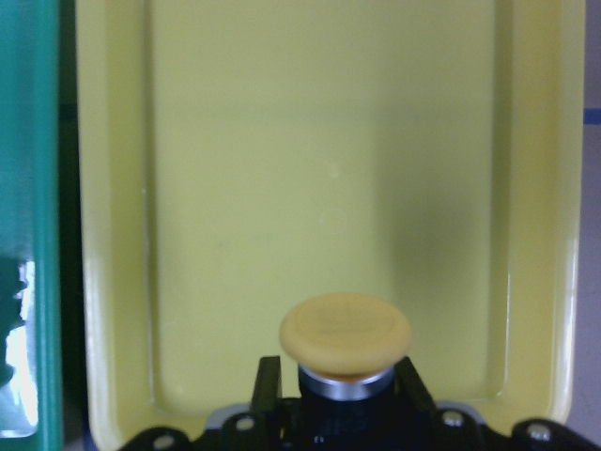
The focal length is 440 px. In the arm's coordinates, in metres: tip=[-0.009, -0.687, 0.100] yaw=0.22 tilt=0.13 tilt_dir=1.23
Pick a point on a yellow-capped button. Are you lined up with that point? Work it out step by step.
Yellow-capped button: pixel (343, 335)
Going straight down, the gripper lands at: (311, 323)
Error right in the image: about -0.001 m
Error up in the image: about 0.024 m, after correcting for the viewing angle (in raw pixels, the point is below the landing spot)
Image right, in the arm's axes = (cos(yaw), sin(yaw)) = (cos(0.22), sin(0.22)) = (0.976, 0.218)
Image up, in the arm's axes = (-sin(yaw), cos(yaw)) = (-0.218, 0.976)
Move = error right * image right + error up * image up = -0.001 * (0.976, 0.218) + 0.024 * (-0.218, 0.976) = (-0.006, 0.023) m
Target = tip + move = (-0.009, -0.687) + (-0.006, 0.023) = (-0.015, -0.664) m
Distance to move = sqrt((-0.006)^2 + 0.023^2) = 0.024 m
Lined up (within 0.02 m)? 0.024 >= 0.02, so no
